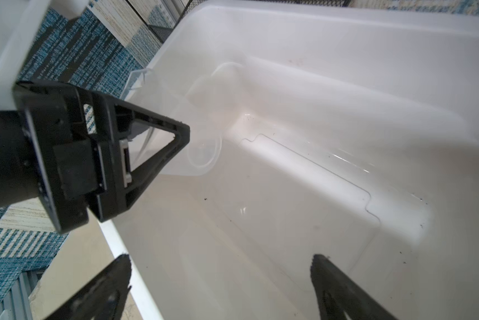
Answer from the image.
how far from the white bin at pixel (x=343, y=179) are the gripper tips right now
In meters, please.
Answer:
approx. 0.220 meters
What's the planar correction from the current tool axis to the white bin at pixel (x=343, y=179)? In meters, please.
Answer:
0.161 meters right; 0.043 meters down
